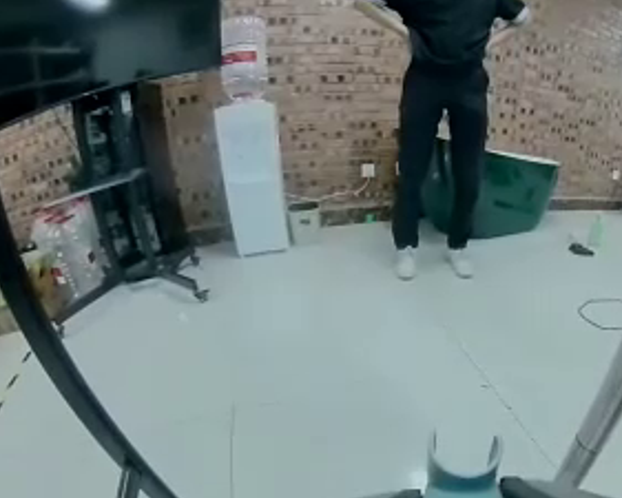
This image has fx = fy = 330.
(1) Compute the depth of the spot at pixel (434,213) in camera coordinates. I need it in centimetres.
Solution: 191.1
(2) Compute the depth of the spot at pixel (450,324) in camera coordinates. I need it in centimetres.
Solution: 111.0
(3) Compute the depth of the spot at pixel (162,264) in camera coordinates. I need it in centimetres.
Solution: 170.2
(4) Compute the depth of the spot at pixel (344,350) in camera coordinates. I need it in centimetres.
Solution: 107.7
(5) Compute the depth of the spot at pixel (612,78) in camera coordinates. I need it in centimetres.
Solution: 190.7
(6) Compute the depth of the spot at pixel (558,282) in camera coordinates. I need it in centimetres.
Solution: 125.4
